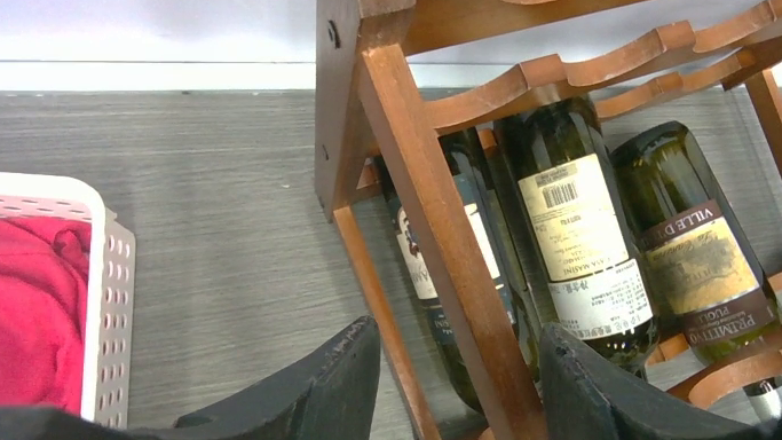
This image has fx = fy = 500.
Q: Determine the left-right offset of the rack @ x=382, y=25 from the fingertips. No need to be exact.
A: left 19 mm
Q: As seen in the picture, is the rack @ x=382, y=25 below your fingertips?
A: no
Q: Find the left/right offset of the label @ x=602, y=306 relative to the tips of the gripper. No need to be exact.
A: right 98 mm
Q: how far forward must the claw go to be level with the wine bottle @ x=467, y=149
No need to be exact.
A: approx. 180 mm
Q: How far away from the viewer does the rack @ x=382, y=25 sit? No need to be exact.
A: approx. 127 mm
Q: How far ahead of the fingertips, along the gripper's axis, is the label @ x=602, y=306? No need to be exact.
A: approx. 121 mm
